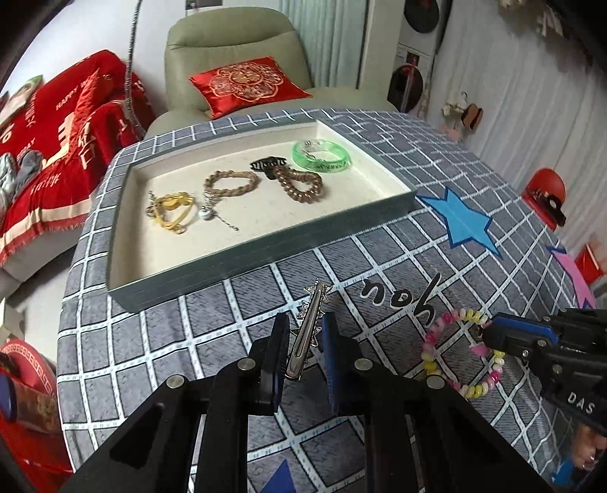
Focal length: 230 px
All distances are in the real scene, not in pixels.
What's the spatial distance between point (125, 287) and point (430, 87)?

Close to 270.4 cm.

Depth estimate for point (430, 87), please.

Roughly 164.6 cm from the viewpoint.

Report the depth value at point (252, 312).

Approximately 16.0 cm.

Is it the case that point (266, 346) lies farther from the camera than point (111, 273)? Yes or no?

no

